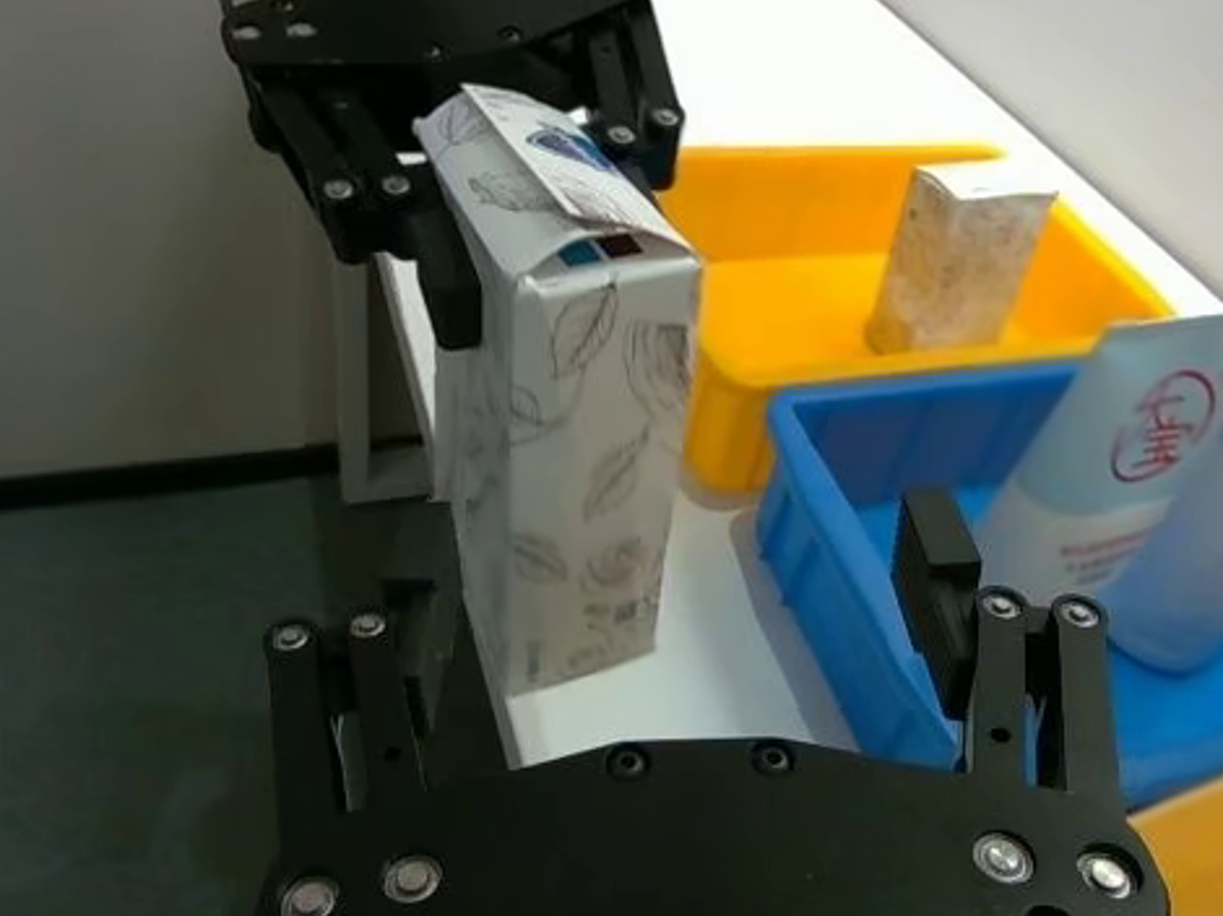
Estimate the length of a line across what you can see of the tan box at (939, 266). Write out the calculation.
True size ≈ 6.3 cm
Edges: (890, 252), (1020, 289)
Apparent size = sqrt((1020 - 890)^2 + (289 - 252)^2) = 135 px
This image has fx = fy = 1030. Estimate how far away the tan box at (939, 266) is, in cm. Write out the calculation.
Distance from the camera = focal length * true size / apparent size = 1030 * 6.3 / 135 = 48.1 cm
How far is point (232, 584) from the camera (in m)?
1.182
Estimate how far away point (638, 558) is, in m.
0.196
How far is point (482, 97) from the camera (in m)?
0.192
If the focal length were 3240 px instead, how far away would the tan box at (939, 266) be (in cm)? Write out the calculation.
Distance from the camera = focal length * true size / apparent size = 3240 * 6.3 / 135 = 151.2 cm
